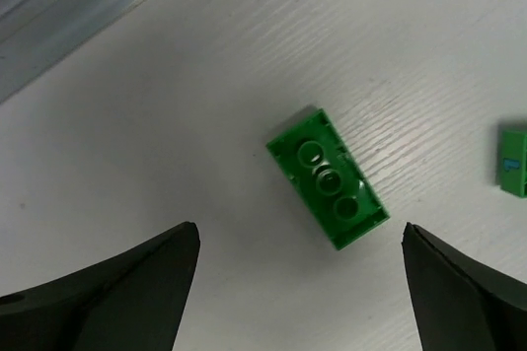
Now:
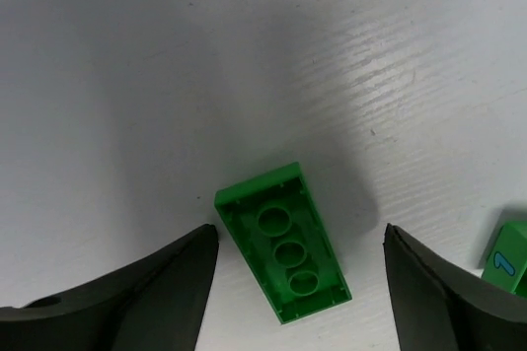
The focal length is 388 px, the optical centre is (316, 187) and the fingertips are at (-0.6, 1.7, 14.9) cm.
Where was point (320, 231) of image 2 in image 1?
[349, 158]
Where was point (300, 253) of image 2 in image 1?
[338, 181]
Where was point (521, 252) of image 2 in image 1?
[519, 146]
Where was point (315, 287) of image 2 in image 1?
[357, 210]
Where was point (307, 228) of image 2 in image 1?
[339, 157]
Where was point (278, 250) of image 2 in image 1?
[320, 180]
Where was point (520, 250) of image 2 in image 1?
[518, 145]
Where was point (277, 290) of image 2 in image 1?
[327, 218]
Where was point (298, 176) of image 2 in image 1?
[322, 113]
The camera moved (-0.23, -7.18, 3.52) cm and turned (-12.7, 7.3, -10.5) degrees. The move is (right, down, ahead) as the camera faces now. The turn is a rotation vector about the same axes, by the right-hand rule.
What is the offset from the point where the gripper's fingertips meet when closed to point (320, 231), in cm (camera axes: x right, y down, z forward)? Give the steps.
Match in image 1: (349, 158)
Lens distortion: small
Without the rotation = (349, 158) rotated by (12.7, -7.3, 10.5) degrees = (313, 71)
Shift in y = 71 - 231 = -160 px
Pixels from centre = 71 - 187 = -116 px
Depth = (focal length · move down - pixels from centre · move ahead) / shift = (388 · (-7.18) - (-116) · 3.52) / (-160) = (-2785.84 - (-408.32)) / (-160) = -2377.52 / (-160) = 14.9 cm
Right of the camera = (x - centre x) · depth / focal length = (320 - 316) · 14.9 / 388 = 0.2 cm
Down from the camera = (y - centre y) · depth / focal length = (231 - 187) · 14.9 / 388 = 1.7 cm
From the fingertips = (right, down, depth) - fingertips = (0.2, 1.7, 14.9) - (-0.6, 1.7, 14.9) = (0.8, 0.0, 0.0) cm
Between the fingers? yes
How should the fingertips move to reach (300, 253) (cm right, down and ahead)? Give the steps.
Match in image 1: (338, 181)
Lens distortion: small
Without the rotation = (338, 181) rotated by (12.7, -7.3, 10.5) degrees = (297, 93)
Shift in y = 93 - 253 = -160 px
Pixels from centre = 93 - 187 = -94 px
Depth = (focal length · move down - pixels from centre · move ahead) / shift = (388 · (-7.18) - (-94) · 3.52) / (-160) = (-2785.84 - (-330.88)) / (-160) = -2454.96 / (-160) = 15.3 cm
Right of the camera = (x - centre x) · depth / focal length = (300 - 316) · 15.3 / 388 = -0.6 cm
Down from the camera = (y - centre y) · depth / focal length = (253 - 187) · 15.3 / 388 = 2.6 cm
From the fingertips = (right, down, depth) - fingertips = (-0.6, 2.6, 15.3) - (-0.6, 1.7, 14.9) = (0.0, 0.9, 0.4) cm
Between the fingers? yes
